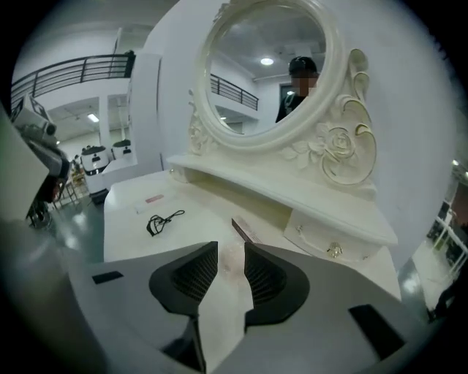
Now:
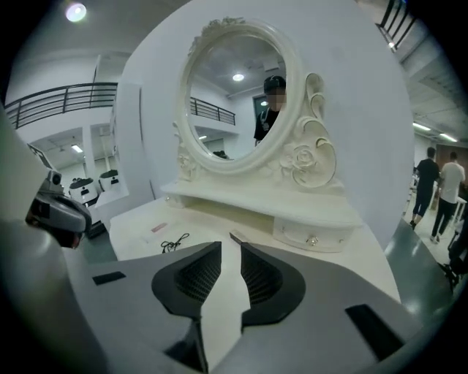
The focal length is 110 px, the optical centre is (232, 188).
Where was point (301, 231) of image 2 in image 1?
[323, 235]
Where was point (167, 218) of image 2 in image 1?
[167, 190]
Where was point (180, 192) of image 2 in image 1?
[185, 164]
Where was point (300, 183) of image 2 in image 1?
[329, 175]
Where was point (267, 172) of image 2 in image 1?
[290, 154]
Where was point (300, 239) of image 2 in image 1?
[320, 246]
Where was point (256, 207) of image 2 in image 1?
[271, 192]
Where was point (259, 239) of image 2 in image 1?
[266, 233]
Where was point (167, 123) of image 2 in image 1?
[184, 92]
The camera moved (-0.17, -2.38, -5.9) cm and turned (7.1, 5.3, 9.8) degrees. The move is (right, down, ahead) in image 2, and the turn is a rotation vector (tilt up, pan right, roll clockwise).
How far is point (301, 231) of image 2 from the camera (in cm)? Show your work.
Match in image 1: (323, 235)
Lens distortion: too large to triangulate
Depth ≈ 19.8 cm
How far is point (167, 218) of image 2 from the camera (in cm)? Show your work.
Match in image 1: (167, 190)
Lens distortion: too large to triangulate
Depth ≈ 39.6 cm
